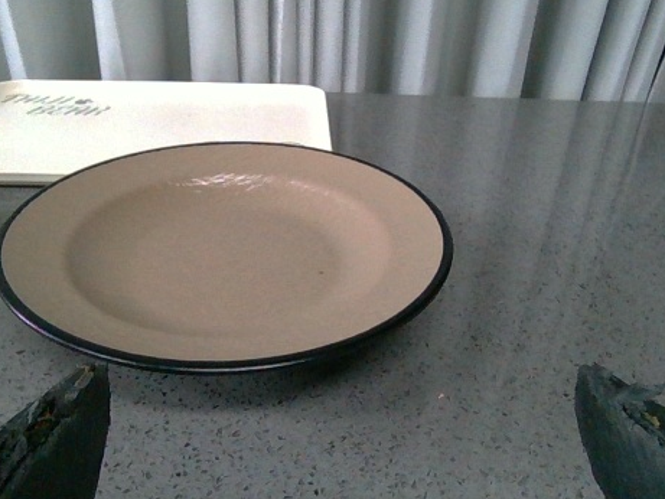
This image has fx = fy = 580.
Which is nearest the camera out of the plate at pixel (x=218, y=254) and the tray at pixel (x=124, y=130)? plate
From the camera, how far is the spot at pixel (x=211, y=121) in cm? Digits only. 57.8
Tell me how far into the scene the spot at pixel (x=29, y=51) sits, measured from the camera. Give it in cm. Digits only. 67.1
